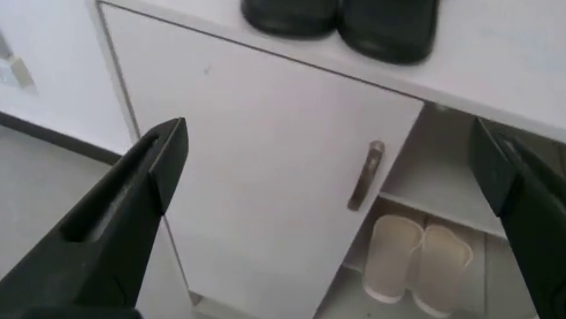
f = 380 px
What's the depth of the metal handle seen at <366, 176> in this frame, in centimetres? 37.0cm.
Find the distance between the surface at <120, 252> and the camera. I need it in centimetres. 8.5cm.
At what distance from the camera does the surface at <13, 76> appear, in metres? 0.949m.
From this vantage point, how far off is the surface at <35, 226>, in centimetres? 110.7cm.
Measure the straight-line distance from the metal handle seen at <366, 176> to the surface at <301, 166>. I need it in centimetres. 7.1cm.
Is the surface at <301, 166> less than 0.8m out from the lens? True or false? True.
